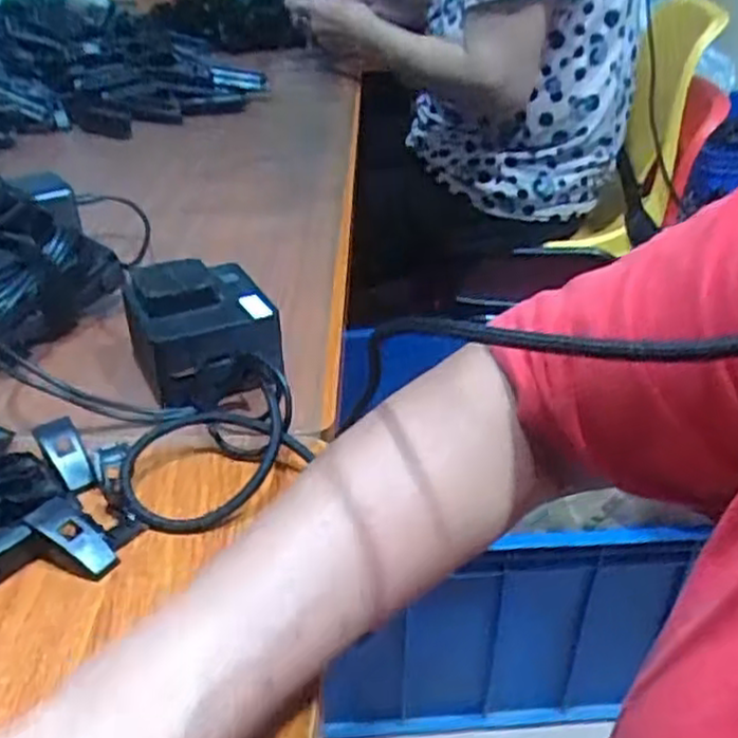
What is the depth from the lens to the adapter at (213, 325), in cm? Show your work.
Edge pixels: (129, 334), (282, 334)
True size parallel to the image plane ≈ 8.6 cm
Size in pixels = 282 − 129 = 153 px
Focal length ≈ 790 px
Depth = focal length × true size / size in pixels = 790 × 8.6 / 153 = 44.4 cm
